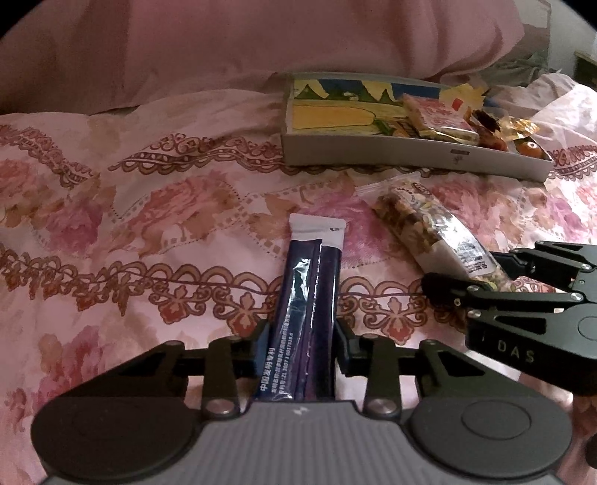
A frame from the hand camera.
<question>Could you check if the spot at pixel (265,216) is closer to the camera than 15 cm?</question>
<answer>no</answer>
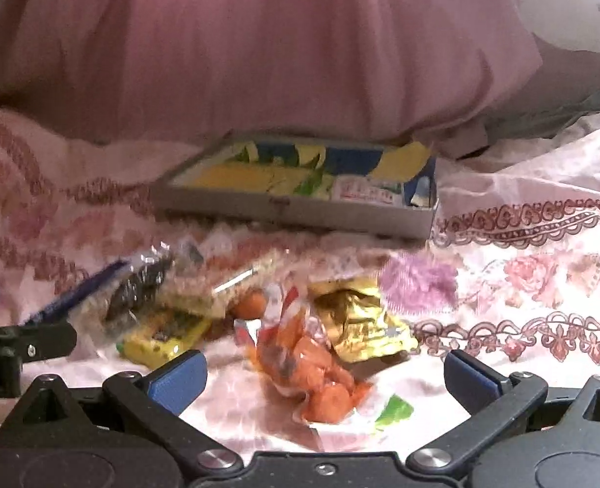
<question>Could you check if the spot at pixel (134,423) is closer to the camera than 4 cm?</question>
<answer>no</answer>
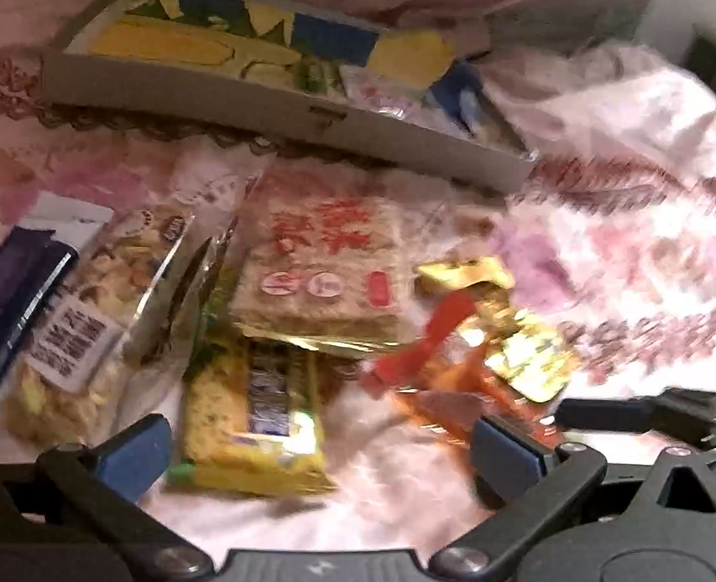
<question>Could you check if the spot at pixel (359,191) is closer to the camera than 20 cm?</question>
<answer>no</answer>
